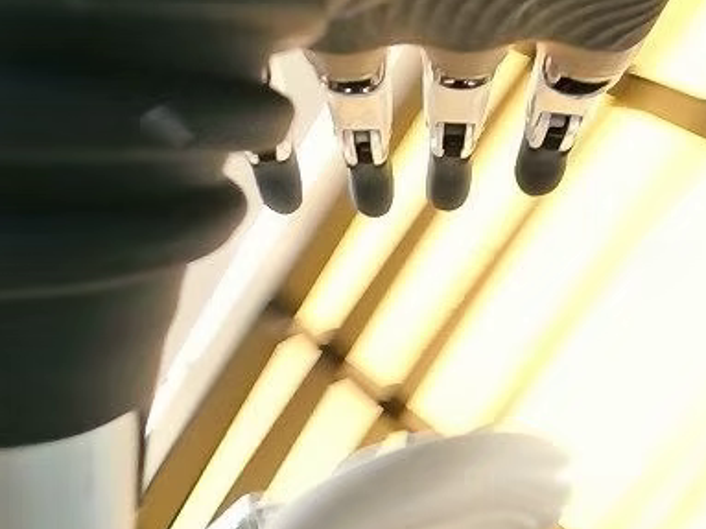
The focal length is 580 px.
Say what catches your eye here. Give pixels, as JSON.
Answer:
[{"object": "held plate", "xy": [415, 515]}]

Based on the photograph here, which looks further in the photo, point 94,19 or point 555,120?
point 555,120

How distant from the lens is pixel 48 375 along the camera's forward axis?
0.069 meters

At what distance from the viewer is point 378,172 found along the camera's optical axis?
7.52 inches

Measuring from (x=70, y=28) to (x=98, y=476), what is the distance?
0.058 m

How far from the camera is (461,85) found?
0.158 m

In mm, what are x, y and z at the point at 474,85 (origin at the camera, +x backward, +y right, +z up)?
(-158, 32, 45)

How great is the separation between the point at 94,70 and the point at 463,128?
0.135 metres

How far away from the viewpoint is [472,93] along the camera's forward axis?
16.0 cm

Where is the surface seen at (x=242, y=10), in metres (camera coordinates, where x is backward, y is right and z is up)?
(-0.063, -0.011, 0.025)

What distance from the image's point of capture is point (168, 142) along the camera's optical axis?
63mm

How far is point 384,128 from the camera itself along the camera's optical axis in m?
0.180

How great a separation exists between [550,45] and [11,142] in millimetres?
92

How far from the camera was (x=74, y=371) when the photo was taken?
7.0 cm

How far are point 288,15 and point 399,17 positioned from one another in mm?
35

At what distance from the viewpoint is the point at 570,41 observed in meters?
0.109

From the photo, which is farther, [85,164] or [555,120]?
[555,120]
